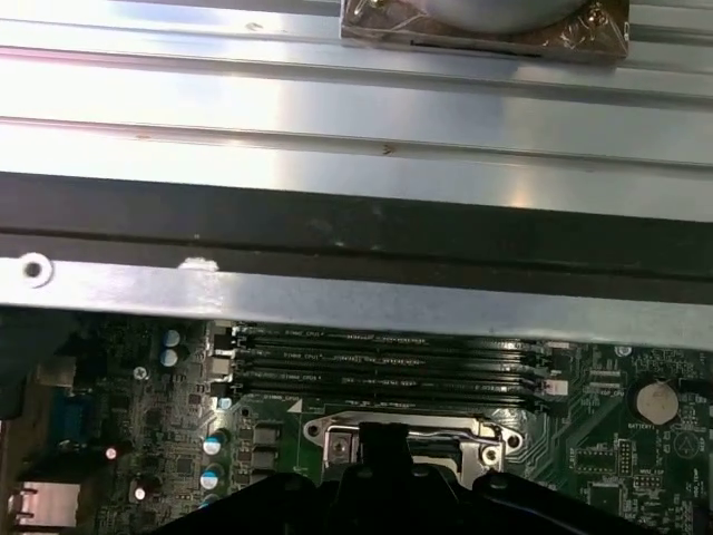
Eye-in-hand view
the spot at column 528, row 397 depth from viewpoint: 204 mm
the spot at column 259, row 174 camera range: 240 mm
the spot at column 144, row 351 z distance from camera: 206 mm
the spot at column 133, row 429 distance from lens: 203 mm
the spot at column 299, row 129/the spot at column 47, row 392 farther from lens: the spot at column 299, row 129
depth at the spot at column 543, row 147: 243 mm
